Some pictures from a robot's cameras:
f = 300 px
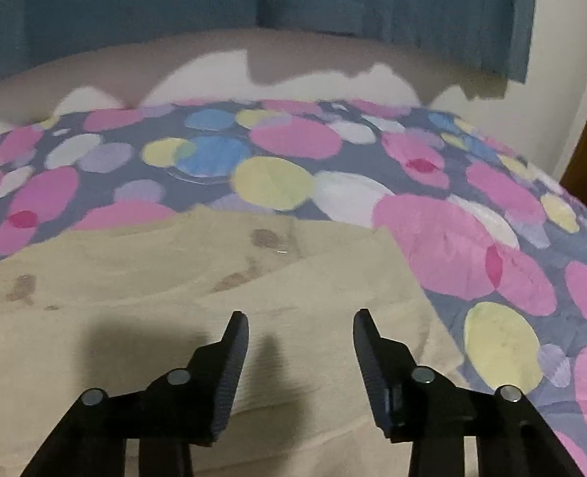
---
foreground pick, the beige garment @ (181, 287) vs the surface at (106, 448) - The surface at (106, 448)
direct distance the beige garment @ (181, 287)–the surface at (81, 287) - 98 mm
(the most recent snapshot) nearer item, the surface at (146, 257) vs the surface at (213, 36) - The surface at (146, 257)
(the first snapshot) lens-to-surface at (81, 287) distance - 220 mm
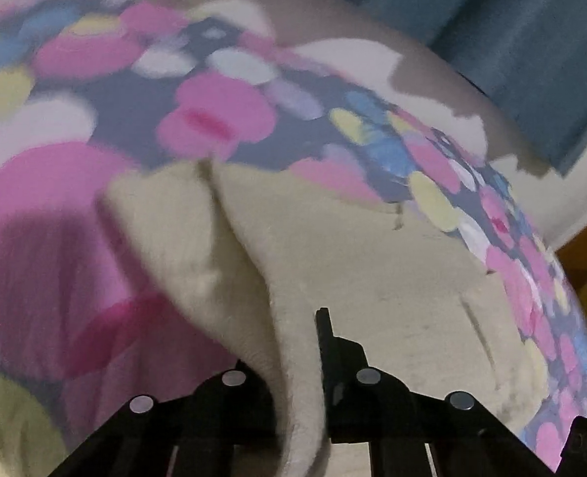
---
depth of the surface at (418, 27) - 467 mm
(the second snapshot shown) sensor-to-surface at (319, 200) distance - 286 mm
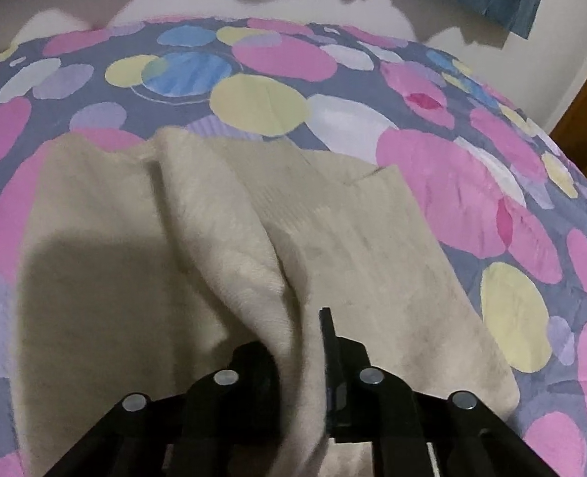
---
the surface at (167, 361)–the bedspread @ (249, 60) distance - 360 mm
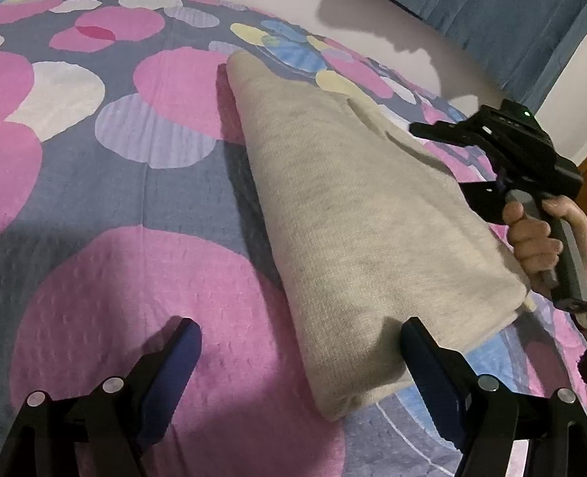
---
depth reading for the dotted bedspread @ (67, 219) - 109 mm
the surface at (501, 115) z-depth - 191 mm
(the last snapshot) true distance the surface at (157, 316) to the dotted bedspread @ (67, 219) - 64 mm
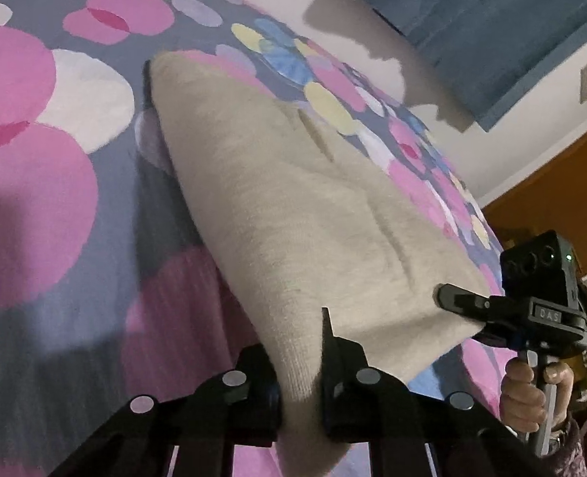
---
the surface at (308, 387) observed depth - 81 mm
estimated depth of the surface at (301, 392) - 80 mm
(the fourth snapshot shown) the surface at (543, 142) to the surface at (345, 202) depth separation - 38 mm
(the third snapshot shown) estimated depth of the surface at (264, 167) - 229 mm
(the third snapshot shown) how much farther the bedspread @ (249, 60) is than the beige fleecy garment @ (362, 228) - 133 mm
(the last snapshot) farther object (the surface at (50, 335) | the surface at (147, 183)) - The surface at (147, 183)
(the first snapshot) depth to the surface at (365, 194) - 371 mm
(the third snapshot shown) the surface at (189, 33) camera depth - 375 mm
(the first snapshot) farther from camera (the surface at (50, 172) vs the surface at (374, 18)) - The surface at (374, 18)
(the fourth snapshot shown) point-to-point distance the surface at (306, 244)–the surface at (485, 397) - 92 mm
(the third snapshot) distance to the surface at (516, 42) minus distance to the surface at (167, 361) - 635 mm
